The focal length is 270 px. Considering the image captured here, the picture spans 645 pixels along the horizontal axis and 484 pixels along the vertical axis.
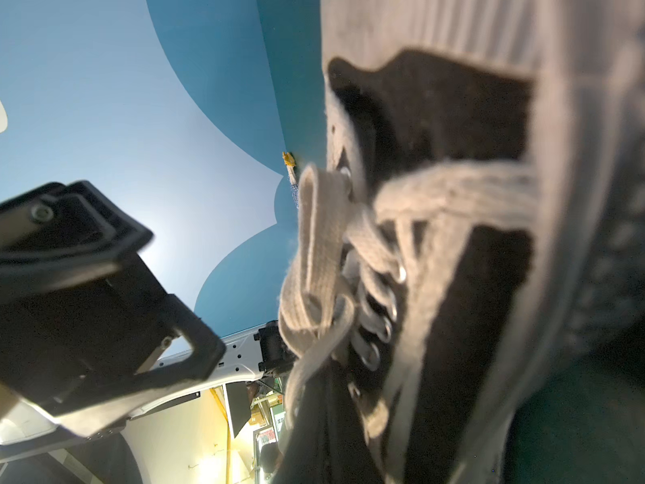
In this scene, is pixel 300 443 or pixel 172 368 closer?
pixel 300 443

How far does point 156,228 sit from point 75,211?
2.205 feet

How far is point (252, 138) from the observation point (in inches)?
24.71

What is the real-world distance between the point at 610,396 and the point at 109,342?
18.6 cm

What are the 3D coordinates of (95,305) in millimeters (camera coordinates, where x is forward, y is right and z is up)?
(133, -111, -28)

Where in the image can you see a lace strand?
(302,368)

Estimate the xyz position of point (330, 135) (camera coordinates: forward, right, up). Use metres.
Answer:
(0.093, 0.003, 0.035)

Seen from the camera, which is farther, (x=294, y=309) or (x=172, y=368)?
(x=172, y=368)

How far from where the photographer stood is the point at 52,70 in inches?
19.25

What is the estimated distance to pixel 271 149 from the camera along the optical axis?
0.650m

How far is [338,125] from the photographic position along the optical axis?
84mm

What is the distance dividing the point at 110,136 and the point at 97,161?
63 mm

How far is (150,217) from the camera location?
2.213ft

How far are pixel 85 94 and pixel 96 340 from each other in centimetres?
62.1

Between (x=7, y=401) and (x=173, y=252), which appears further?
(x=173, y=252)

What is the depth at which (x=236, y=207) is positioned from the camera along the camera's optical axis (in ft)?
2.335

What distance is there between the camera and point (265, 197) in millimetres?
713

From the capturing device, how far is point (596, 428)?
0.241 feet
